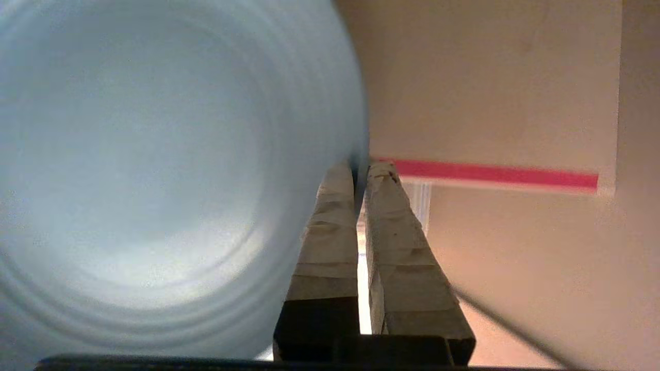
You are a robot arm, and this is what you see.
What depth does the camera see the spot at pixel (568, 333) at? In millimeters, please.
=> 190
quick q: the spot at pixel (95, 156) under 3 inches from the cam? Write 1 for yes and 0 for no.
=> 0
